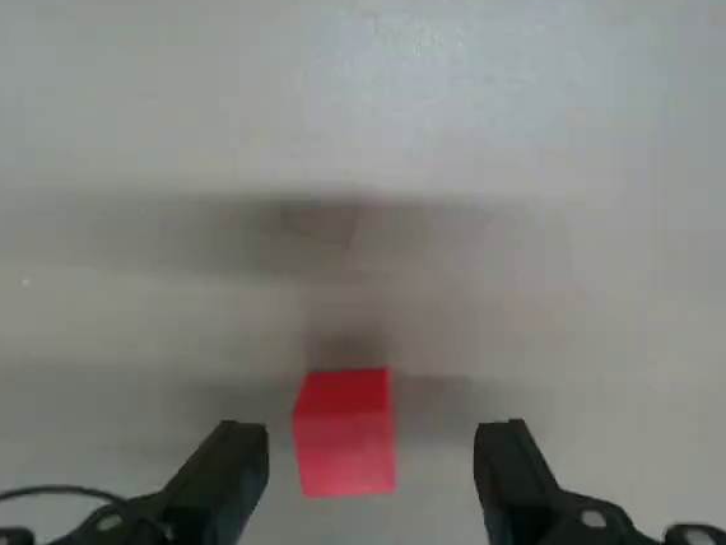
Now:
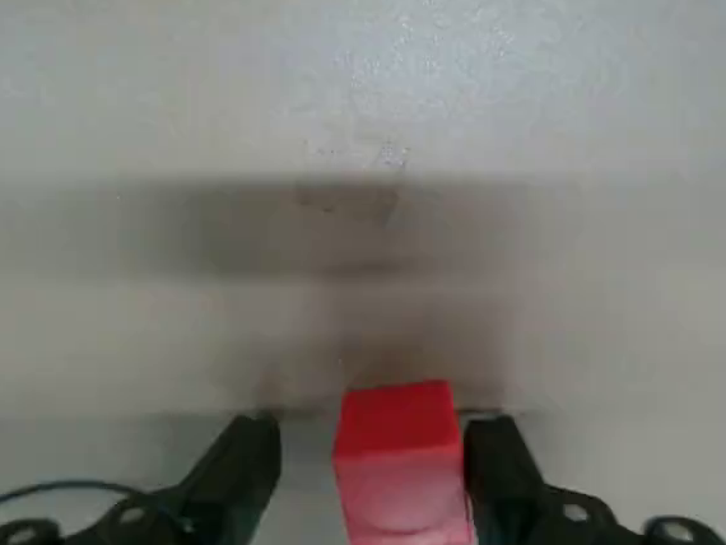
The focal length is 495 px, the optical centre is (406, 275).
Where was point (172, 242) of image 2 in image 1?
[177, 239]
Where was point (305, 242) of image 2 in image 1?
[285, 247]
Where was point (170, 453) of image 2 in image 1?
[158, 414]
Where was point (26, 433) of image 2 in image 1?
[38, 388]
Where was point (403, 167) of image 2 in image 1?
[368, 194]
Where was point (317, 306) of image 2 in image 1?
[291, 299]
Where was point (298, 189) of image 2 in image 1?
[283, 204]
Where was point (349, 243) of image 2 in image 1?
[321, 251]
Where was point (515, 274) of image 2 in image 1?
[452, 286]
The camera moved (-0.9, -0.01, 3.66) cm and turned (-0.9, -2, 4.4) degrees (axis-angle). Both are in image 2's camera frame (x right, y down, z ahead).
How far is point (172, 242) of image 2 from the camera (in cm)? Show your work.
In image 1: (177, 239)
Lens distortion: small
Without the rotation = (177, 239) rotated by (0.9, 2, -4.4) degrees = (195, 249)
Shift in x = 195 - 172 = 23 px
Pixels from centre = 195 - 406 = -211 px
Depth = (focal length * move right - pixels from centre * move ahead) / shift = (495 * (-0.9) - (-211) * 3.66) / 23 = (-445.5 - (-772.26)) / 23 = 326.76 / 23 = 14.2 cm
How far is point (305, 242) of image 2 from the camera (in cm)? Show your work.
In image 1: (285, 247)
Lens distortion: small
Without the rotation = (285, 247) rotated by (0.9, 2, -4.4) degrees = (301, 248)
Shift in y = 248 - 242 = 6 px, too small to triangulate
Estimated depth ~ 14.7 cm
